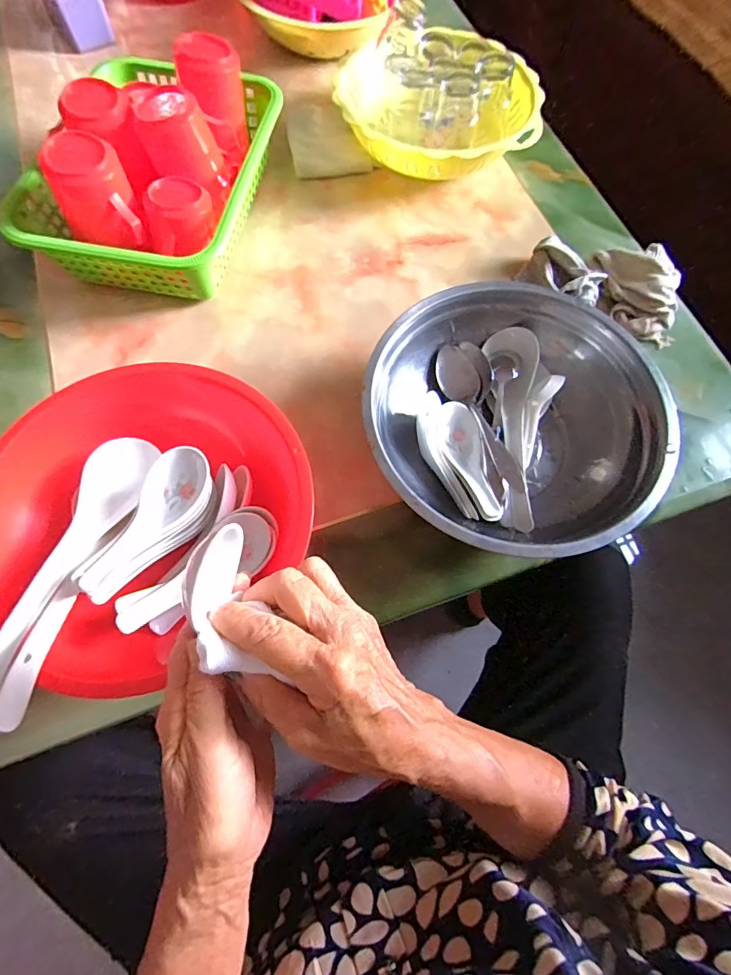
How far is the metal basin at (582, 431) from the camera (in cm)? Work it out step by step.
Edge pixels: (362, 421), (678, 421)
Actual span ≈ 28.8 cm
Span in the image = 678 - 362 = 316 px
Focal length ≈ 450 px
Depth = focal length × actual span / span in the image = 450 × 28.8 / 316 = 41.0 cm
